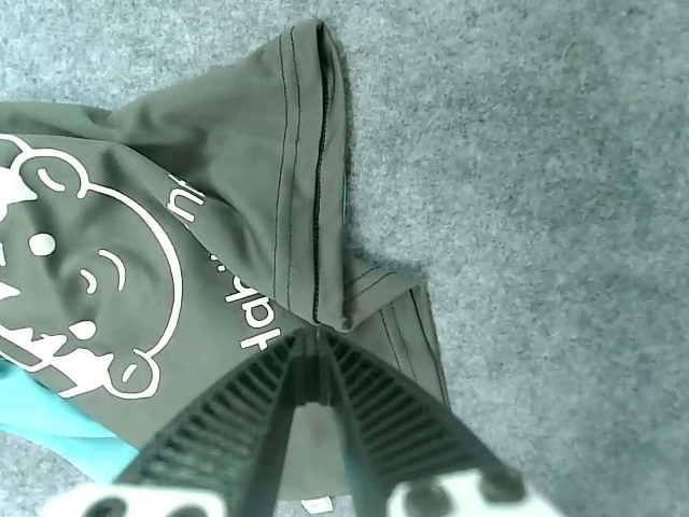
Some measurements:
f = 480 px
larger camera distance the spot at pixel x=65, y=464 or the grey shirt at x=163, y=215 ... The spot at pixel x=65, y=464
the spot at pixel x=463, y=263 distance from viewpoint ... 24 centimeters
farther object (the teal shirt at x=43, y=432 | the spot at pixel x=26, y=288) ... The teal shirt at x=43, y=432
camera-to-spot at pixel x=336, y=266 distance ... 22 centimeters
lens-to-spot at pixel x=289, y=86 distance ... 23 centimeters
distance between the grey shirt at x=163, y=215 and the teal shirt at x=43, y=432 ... 13 centimeters
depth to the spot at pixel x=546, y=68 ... 23 centimeters
